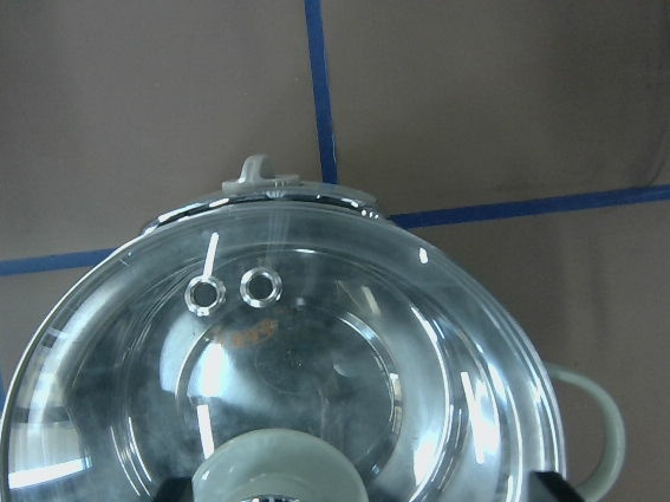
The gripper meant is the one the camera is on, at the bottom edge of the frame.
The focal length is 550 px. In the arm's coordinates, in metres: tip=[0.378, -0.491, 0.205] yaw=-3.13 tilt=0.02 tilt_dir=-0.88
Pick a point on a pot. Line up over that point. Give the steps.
Pot: at (278, 349)
Where the gripper would land: (338, 346)
Gap right in the image ≈ -0.032 m
Gap up in the image ≈ 0.017 m
Image right, in the arm's axes = (cos(yaw), sin(yaw)) = (cos(-3.13), sin(-3.13)) = (-1.000, -0.012)
Image up, in the arm's axes = (-sin(yaw), cos(yaw)) = (0.012, -1.000)
Move = gap right × image right + gap up × image up = -0.032 × (-1.000, -0.012) + 0.017 × (0.012, -1.000) = (0.032, -0.017) m
Goal = tip + move = (0.378, -0.491) + (0.032, -0.017) = (0.410, -0.508) m
Length of the move = √(0.032² + (-0.017)²) = 0.036 m
Lined up already (within 0.02 m)? 0.036 ≥ 0.02, so no
